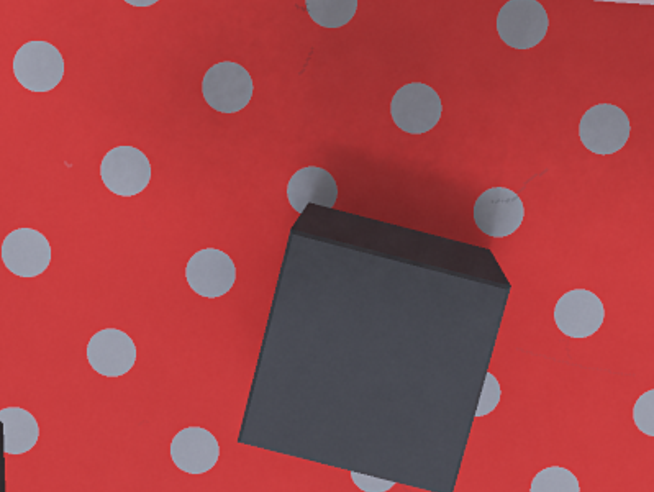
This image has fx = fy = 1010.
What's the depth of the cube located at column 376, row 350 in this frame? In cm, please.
23.1 centimeters
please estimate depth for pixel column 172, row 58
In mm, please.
275 millimeters
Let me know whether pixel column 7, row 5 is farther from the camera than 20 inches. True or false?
false
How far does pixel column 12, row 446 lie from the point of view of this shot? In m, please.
0.296 meters
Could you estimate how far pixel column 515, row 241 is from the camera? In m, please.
0.277 meters
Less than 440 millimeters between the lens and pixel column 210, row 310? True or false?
true
